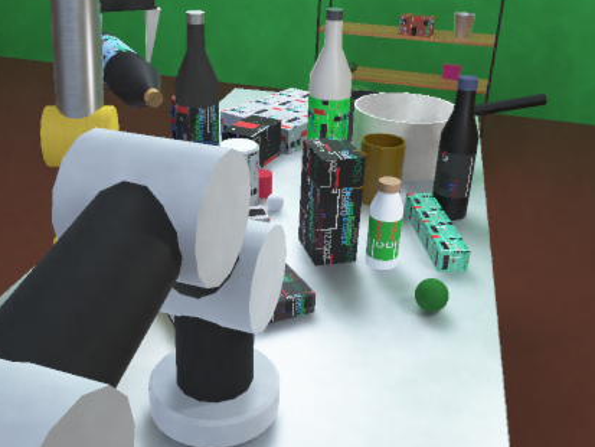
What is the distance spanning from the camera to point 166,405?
65.5 centimetres

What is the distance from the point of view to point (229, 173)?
0.482m

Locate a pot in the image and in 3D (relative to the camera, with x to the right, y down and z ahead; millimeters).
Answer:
(419, 133), at (220, -162, 1231)

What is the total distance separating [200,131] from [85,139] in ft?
2.226

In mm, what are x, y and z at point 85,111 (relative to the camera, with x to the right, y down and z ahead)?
(-270, -142, 853)

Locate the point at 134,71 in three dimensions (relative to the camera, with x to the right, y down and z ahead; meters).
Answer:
(-0.298, -0.278, 1.225)

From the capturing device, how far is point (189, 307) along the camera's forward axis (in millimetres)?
607

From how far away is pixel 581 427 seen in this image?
62.99 inches

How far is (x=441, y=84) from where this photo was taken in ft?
9.227

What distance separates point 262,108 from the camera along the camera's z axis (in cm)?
146.9

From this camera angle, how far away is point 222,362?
64.4cm

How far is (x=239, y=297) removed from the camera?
58.2 centimetres

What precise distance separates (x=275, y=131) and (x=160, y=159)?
2.876ft

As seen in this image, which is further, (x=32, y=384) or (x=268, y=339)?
(x=268, y=339)

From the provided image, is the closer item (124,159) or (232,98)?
(124,159)

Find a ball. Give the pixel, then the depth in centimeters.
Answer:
[431, 294], 86.3 centimeters

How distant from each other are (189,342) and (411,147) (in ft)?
2.375

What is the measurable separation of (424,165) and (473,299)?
40.2cm

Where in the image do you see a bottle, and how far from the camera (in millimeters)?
(330, 84), 1193 millimeters
